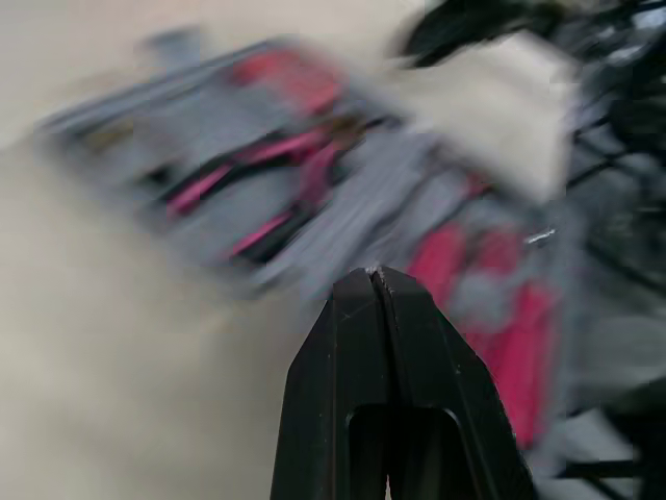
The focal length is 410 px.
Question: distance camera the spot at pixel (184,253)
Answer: 6.6 inches

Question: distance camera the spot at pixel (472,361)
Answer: 2.5 inches

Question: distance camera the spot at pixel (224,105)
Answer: 8.9 inches

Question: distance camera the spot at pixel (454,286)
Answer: 7.9 inches

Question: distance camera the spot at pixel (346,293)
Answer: 3.1 inches

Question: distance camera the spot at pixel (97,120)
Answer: 7.4 inches

